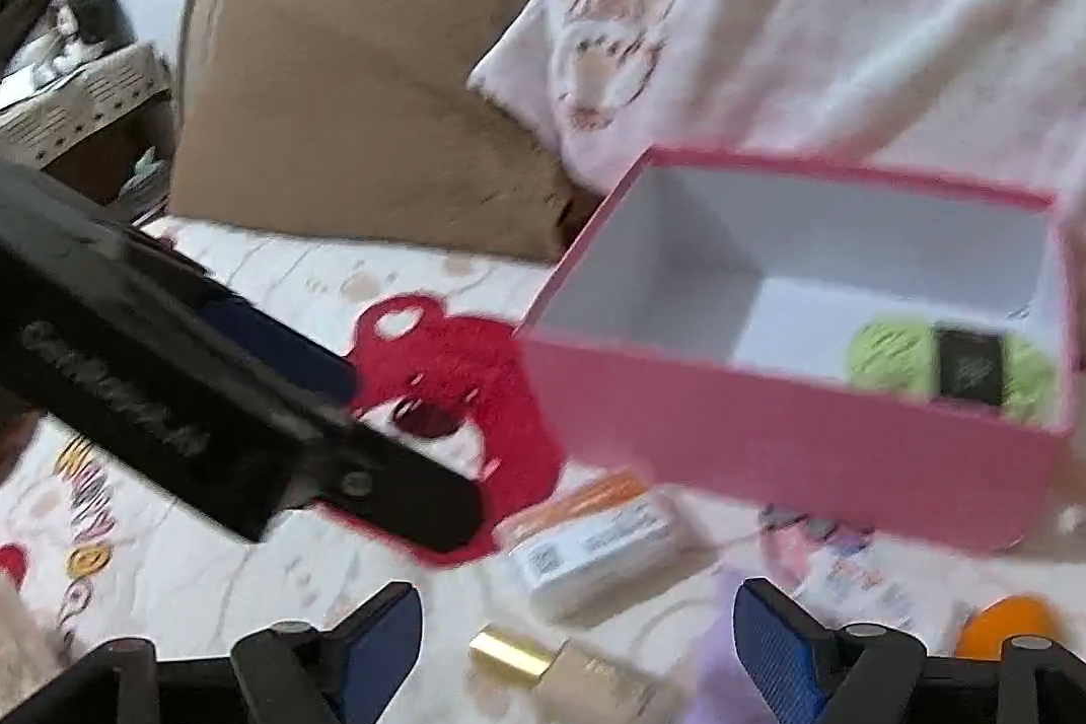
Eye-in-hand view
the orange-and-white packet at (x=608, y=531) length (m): 0.088
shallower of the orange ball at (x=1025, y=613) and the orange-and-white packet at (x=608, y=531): orange ball
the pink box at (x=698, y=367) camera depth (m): 0.353
